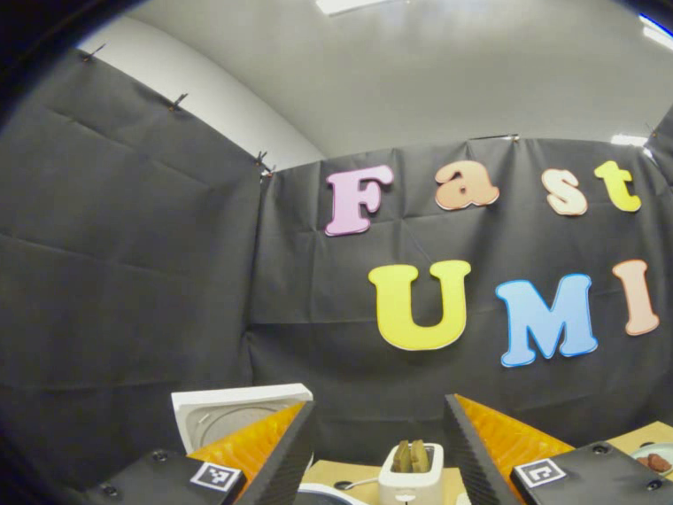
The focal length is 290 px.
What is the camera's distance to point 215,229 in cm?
106.9

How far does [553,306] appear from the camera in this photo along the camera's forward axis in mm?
690

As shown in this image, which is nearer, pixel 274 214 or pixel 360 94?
pixel 274 214

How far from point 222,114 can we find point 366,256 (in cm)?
172.6

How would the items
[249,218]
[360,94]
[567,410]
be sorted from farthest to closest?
[360,94] → [249,218] → [567,410]

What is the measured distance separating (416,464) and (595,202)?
116.3cm

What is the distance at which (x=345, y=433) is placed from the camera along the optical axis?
2.543 feet

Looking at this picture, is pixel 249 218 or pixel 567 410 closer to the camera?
pixel 567 410

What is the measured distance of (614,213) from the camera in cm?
66.4

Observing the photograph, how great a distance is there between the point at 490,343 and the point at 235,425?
761 millimetres

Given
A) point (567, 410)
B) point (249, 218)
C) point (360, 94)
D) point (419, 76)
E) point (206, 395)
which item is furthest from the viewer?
point (360, 94)

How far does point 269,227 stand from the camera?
4.118 feet

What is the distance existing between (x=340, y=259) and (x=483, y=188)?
642 mm

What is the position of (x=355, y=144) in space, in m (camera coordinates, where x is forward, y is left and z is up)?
(2.924, -0.168, 1.356)

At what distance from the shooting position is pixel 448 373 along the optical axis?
2.499 ft

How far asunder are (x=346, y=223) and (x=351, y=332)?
1.609 feet

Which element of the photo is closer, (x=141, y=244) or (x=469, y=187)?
(x=141, y=244)

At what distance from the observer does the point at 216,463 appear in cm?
6.9

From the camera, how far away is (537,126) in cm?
191.7

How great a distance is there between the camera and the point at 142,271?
73.9 cm

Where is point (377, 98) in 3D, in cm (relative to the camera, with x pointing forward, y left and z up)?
(222.5, -30.5, 161.3)

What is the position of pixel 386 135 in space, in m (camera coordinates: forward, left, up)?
(2.706, -0.471, 1.398)

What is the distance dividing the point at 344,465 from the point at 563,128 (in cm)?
321.2
